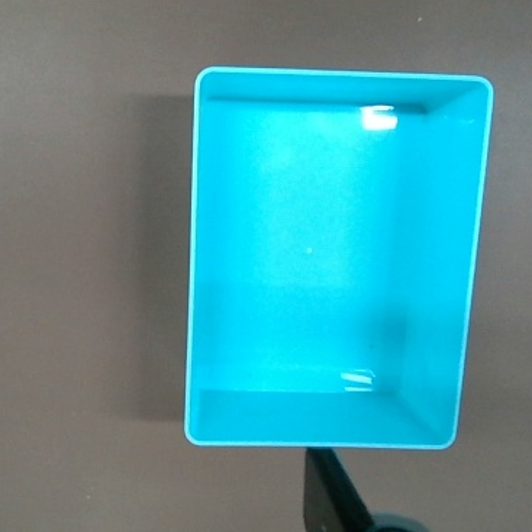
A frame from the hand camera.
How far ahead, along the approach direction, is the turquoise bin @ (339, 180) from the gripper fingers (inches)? About 15.4 inches
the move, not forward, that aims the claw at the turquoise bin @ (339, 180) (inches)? Right: 6.6 inches / up: 3.5 inches
